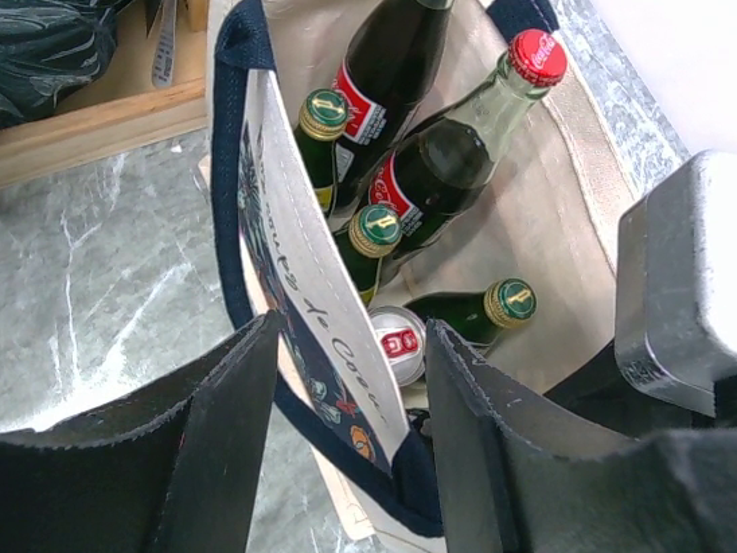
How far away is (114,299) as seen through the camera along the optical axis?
413 millimetres

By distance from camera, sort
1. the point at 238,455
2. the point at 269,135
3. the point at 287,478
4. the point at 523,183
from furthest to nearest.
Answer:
the point at 287,478 → the point at 523,183 → the point at 269,135 → the point at 238,455

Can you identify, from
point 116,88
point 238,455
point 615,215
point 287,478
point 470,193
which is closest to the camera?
point 238,455

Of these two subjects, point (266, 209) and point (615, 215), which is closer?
point (266, 209)

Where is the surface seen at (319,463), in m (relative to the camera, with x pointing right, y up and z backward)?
(-0.039, -0.149, -0.422)

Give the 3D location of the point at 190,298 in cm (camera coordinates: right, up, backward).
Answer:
(-14.5, -1.8, -43.1)

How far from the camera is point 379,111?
341 millimetres

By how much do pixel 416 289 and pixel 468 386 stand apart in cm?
38.3

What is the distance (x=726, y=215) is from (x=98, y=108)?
431 mm

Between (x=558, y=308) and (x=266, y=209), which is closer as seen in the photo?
(x=266, y=209)

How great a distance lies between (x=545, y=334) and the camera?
33.7 centimetres

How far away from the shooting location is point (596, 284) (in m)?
0.287

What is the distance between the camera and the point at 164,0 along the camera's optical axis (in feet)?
1.423

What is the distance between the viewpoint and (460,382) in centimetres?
9.6

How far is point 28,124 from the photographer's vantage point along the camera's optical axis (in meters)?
0.380

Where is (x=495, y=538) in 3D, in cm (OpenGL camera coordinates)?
(1.6, -3.3, -6.7)

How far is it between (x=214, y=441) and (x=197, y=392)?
0.010m

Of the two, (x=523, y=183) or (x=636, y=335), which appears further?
(x=523, y=183)

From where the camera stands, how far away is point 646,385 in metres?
0.091

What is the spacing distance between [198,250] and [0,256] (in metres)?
0.144

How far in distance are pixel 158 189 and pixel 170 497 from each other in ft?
1.375

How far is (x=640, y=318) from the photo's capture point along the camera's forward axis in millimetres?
93

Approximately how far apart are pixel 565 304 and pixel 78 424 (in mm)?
284
